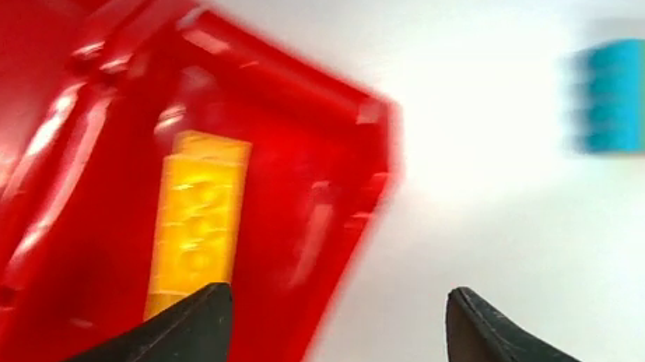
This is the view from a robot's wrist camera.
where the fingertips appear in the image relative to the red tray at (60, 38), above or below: below
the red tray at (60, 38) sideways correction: left 0.14 metres
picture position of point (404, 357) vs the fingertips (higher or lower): lower
